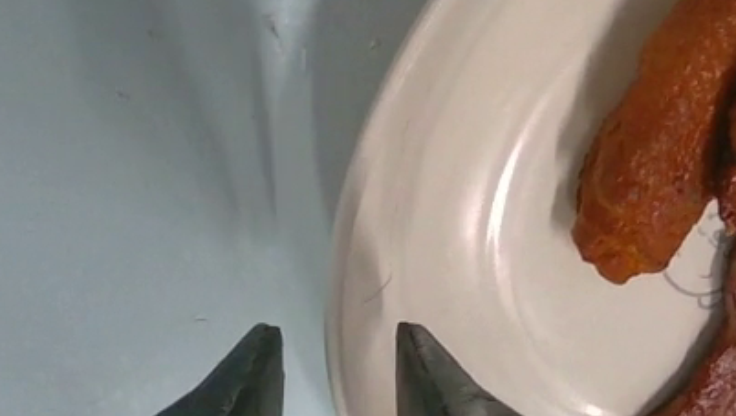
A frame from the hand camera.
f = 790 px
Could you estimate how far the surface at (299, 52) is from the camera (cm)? About 14.3 centimetres.
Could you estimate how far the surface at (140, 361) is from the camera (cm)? About 16.2 centimetres.
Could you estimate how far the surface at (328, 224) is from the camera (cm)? About 15.9 centimetres.
